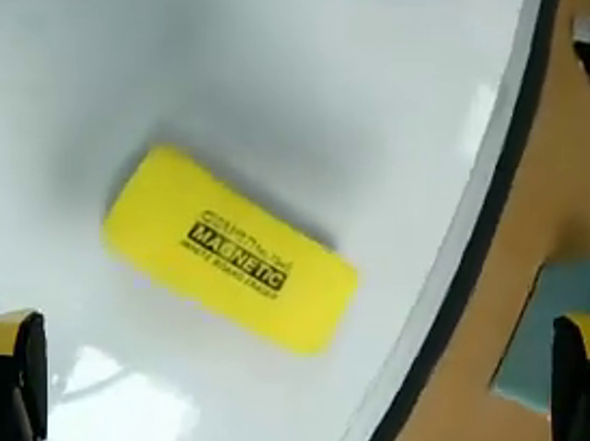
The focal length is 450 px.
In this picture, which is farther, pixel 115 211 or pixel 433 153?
pixel 433 153

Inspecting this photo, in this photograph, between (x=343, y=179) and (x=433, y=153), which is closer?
(x=343, y=179)

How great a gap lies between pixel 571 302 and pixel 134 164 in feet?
4.356

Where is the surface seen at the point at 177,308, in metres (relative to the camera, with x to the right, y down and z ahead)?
(-0.054, 0.042, 0.204)

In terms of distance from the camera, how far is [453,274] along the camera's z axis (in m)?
0.258

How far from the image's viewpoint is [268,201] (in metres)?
0.220

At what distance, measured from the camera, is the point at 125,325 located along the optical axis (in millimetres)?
195

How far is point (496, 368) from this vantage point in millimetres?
1291

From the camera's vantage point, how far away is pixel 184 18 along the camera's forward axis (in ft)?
0.676

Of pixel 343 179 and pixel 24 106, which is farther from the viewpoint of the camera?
pixel 343 179

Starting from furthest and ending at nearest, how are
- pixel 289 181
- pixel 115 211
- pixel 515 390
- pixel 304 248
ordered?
pixel 515 390 → pixel 289 181 → pixel 304 248 → pixel 115 211

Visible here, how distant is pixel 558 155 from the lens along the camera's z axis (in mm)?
1425

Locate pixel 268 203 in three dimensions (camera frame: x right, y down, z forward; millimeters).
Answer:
(-13, -8, 220)

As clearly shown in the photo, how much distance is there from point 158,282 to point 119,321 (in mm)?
26

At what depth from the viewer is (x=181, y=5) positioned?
0.673 feet

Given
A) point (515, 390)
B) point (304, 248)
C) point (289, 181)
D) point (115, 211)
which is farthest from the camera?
point (515, 390)

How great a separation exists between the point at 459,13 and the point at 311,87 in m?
0.131

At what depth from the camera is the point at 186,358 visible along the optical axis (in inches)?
8.05

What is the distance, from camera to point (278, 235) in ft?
0.634

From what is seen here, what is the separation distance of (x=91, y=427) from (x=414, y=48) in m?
0.275

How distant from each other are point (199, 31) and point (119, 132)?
65 mm

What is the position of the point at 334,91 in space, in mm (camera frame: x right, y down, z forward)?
(21, -68, 234)

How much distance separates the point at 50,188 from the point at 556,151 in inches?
64.27
